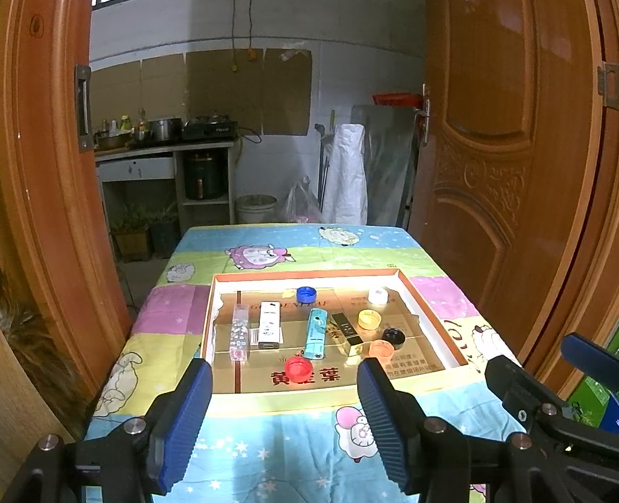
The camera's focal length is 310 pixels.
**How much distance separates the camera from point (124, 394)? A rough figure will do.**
about 0.27 m

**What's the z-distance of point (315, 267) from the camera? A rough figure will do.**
about 0.55 m

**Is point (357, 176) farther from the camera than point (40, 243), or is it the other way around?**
point (357, 176)

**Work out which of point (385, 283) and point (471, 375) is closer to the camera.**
point (471, 375)

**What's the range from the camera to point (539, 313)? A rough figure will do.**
about 0.56 m

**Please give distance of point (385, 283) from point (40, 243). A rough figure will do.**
about 0.48 m

